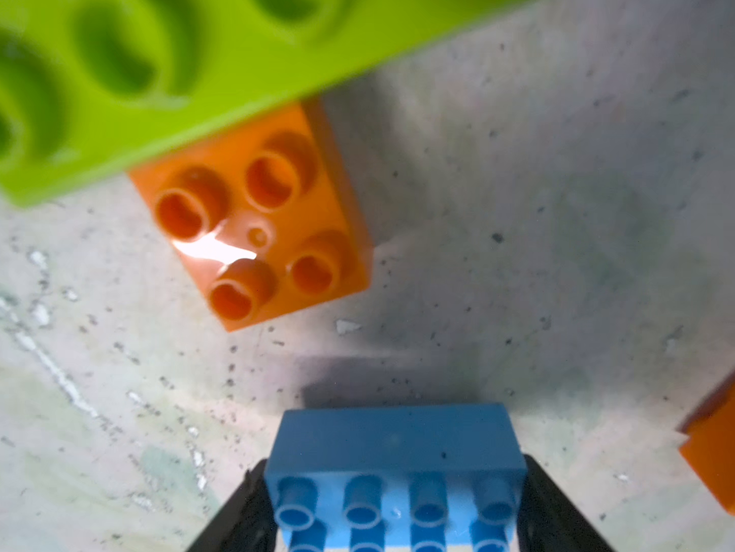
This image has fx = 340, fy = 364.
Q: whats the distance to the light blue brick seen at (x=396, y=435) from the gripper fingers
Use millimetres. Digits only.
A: 13
